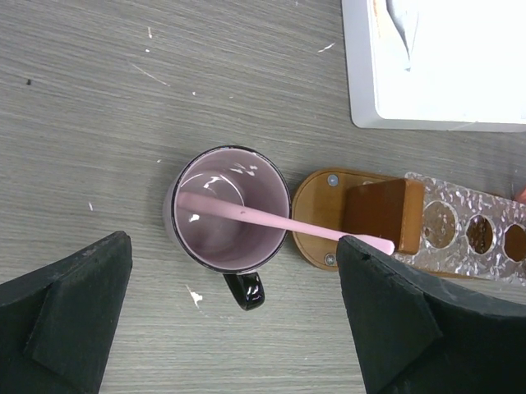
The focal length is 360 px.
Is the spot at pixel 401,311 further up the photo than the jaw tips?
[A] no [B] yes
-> [A] no
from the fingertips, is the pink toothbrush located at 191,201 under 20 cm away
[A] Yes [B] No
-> [A] Yes
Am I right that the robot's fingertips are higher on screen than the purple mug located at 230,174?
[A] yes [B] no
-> [B] no
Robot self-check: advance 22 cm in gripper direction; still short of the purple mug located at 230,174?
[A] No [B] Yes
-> [A] No
